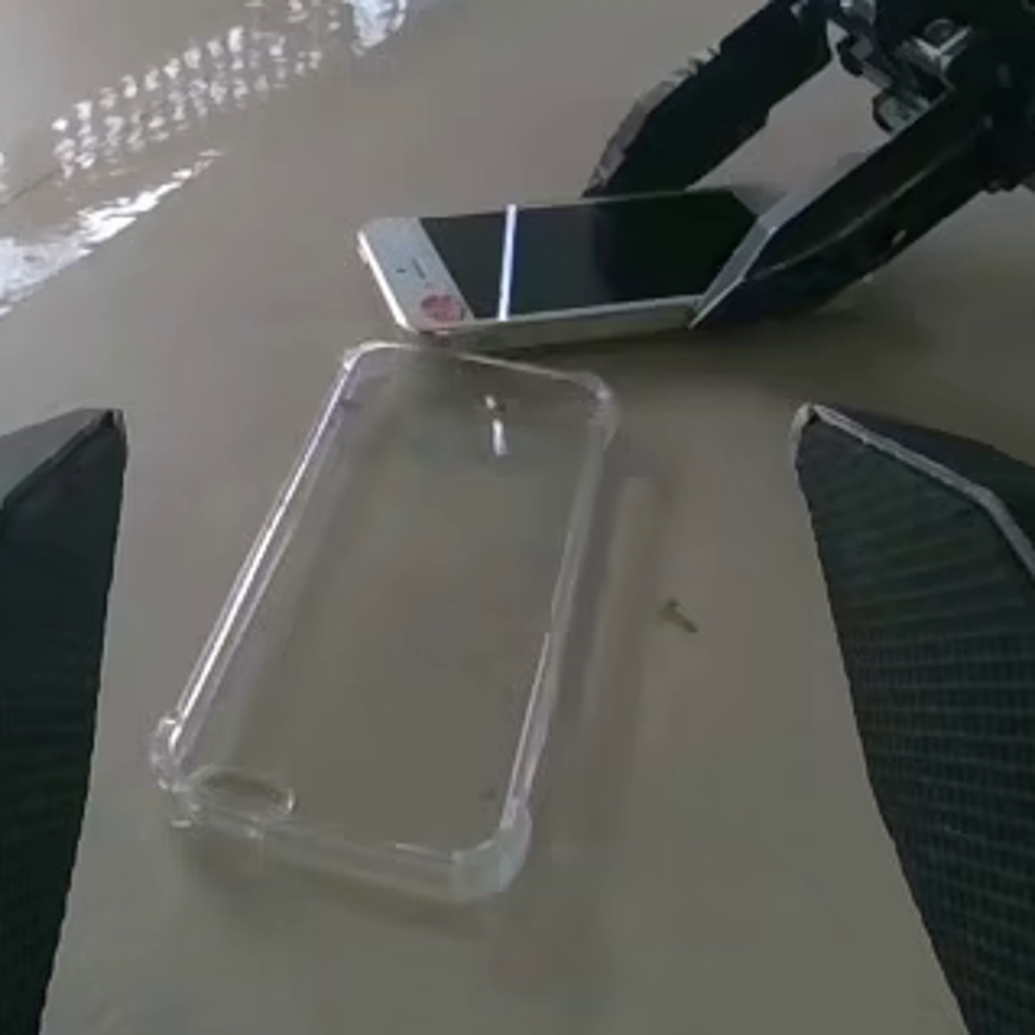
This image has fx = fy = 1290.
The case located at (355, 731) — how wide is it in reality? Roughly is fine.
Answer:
About 6 centimetres
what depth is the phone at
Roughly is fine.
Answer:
About 30 centimetres
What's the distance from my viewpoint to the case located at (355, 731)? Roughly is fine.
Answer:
About 21 centimetres
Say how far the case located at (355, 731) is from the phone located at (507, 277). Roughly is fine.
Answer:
About 12 centimetres
